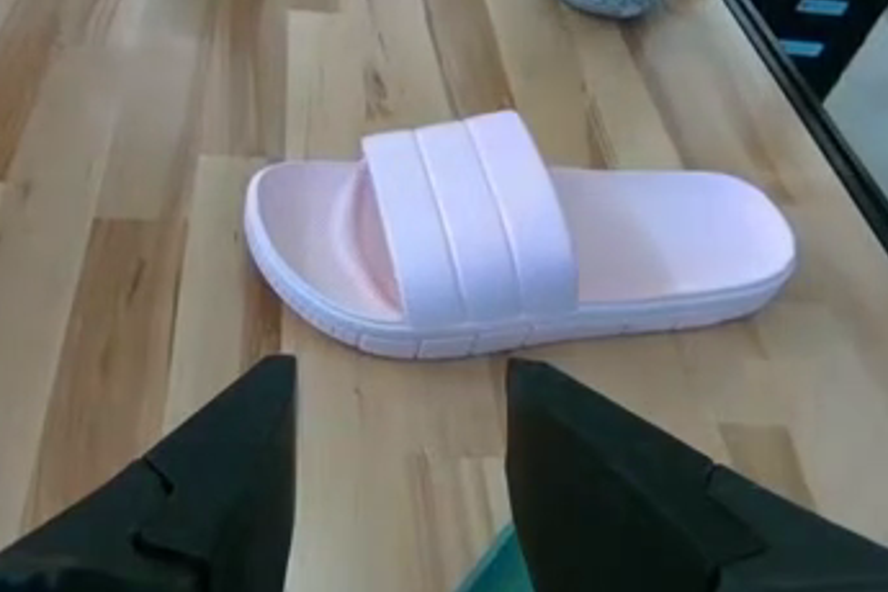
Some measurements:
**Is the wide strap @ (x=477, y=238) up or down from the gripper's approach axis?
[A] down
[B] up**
A

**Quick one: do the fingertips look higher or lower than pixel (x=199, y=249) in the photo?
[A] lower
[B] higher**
A

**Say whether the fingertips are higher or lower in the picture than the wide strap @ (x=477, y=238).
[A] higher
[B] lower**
B

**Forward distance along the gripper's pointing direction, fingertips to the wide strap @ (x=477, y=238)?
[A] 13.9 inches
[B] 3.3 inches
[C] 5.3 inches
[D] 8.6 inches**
D

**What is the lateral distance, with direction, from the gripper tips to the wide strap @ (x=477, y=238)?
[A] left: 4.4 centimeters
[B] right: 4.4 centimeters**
B

